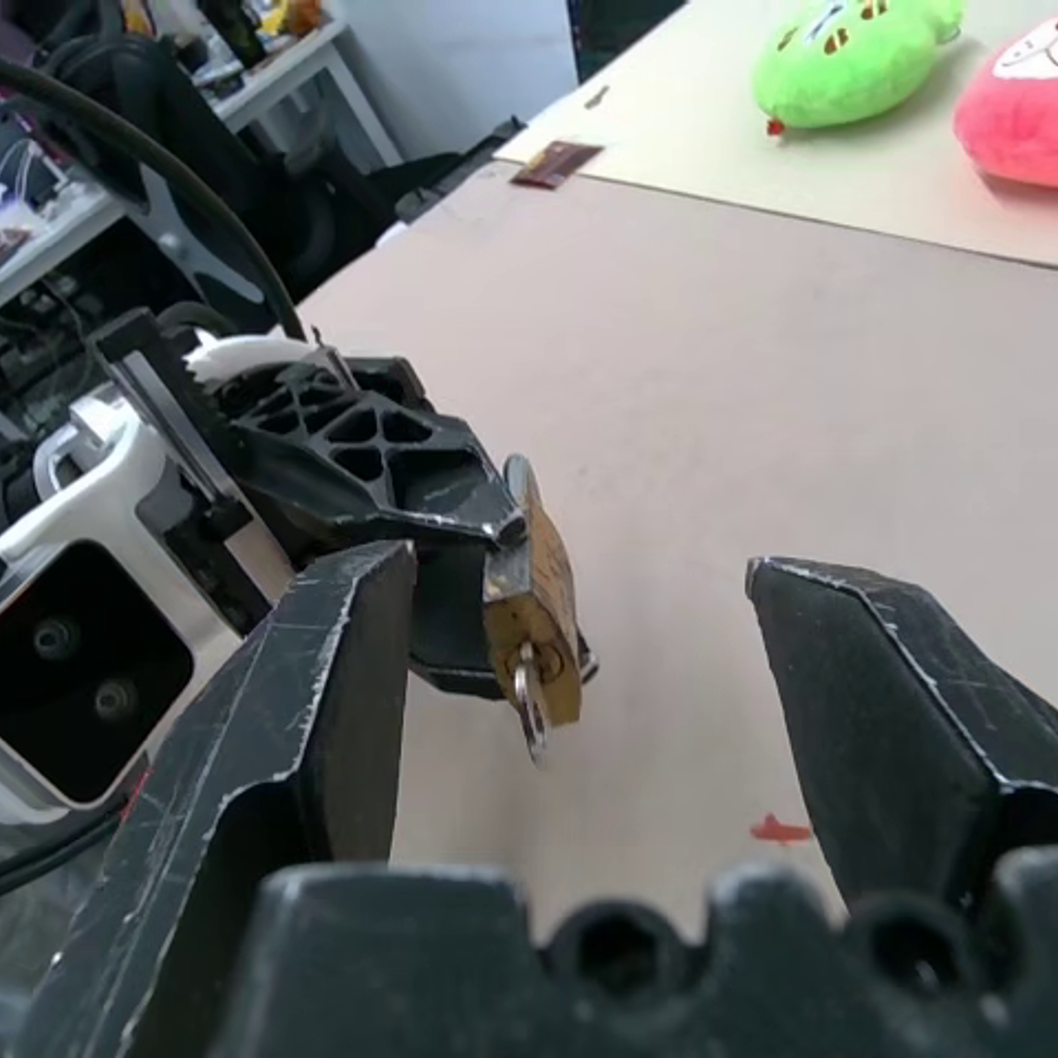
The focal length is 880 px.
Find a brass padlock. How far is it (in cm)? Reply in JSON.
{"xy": [530, 583], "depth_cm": 11.8}
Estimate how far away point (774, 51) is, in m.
0.460
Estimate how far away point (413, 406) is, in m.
0.176
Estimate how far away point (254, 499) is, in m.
0.171
